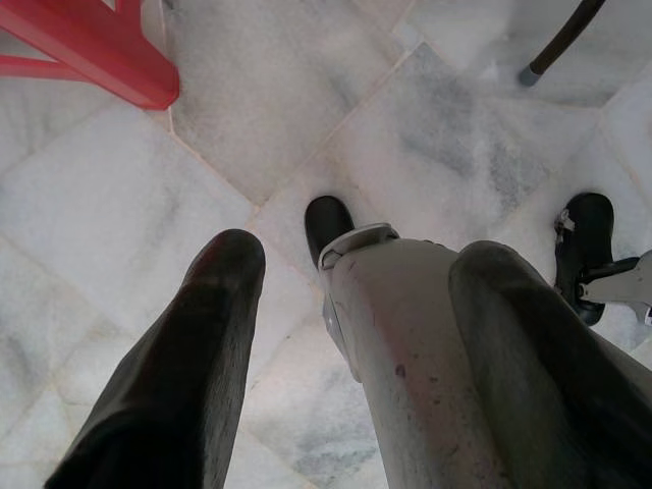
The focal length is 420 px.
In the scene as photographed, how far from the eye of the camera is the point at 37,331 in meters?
0.637

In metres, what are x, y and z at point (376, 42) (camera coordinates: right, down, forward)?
(0.069, -0.283, 0.584)

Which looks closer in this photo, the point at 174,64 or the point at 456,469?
the point at 456,469

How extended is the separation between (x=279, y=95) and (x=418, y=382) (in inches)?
21.82

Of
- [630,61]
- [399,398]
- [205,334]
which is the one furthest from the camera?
[630,61]

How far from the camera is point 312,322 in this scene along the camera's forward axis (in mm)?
626

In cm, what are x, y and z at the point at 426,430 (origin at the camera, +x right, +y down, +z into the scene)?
(2.2, 4.2, 9.3)

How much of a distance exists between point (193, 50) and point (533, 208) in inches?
21.19

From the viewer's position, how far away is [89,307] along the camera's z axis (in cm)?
63.0

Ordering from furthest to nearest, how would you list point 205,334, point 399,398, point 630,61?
point 630,61, point 399,398, point 205,334

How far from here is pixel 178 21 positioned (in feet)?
1.905

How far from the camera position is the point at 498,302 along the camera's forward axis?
0.255 ft

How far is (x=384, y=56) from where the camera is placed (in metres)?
0.586

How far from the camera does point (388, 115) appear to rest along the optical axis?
0.595 meters

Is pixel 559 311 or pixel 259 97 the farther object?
pixel 259 97

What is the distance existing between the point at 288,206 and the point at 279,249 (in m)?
0.064

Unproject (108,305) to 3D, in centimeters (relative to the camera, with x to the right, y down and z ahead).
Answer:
(-33.2, 9.4, 62.9)

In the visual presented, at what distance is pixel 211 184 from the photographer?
606mm

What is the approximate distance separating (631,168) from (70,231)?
2.705 ft

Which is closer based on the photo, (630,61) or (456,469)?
(456,469)

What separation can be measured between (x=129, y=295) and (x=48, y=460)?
307 millimetres

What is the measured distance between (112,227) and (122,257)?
0.046m

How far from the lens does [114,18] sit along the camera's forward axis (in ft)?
1.455
